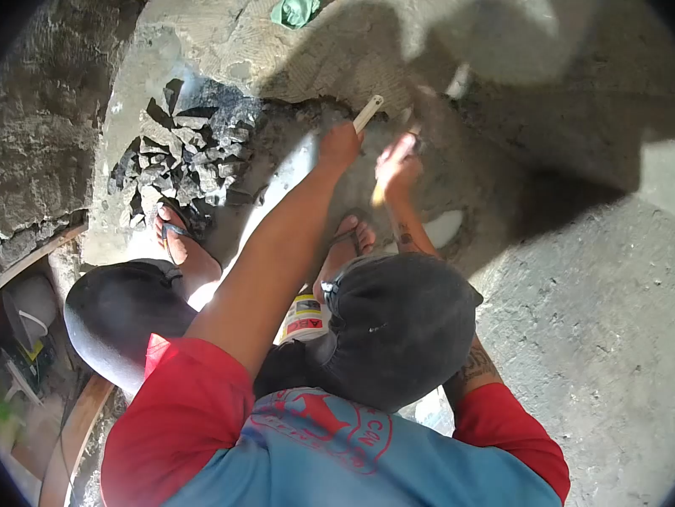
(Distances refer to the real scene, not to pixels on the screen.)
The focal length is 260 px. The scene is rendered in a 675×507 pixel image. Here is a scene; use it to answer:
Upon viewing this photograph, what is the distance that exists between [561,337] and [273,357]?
0.709 metres

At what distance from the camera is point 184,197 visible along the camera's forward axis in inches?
22.17

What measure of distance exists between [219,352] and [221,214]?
52.3 centimetres

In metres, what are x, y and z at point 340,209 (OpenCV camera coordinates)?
(0.009, -0.113, 0.659)

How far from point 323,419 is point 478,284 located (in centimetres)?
74.4

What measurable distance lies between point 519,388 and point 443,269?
675 millimetres

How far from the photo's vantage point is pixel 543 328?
1.752 feet

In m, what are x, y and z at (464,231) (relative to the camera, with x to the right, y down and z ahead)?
(0.390, -0.070, 0.730)

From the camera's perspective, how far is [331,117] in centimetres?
58.4

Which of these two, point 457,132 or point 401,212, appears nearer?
point 401,212

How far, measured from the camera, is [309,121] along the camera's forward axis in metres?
0.568

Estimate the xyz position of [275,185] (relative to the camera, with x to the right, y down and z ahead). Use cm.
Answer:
(-15.3, -16.8, 61.9)

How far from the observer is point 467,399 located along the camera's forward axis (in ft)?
0.803

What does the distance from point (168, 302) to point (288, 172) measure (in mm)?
446

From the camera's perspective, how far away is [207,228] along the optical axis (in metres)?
0.603

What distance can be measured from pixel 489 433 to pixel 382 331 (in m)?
0.191

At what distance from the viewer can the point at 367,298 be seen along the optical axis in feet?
0.693

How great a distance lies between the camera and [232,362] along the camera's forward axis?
0.554 ft

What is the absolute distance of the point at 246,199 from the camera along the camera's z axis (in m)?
0.618
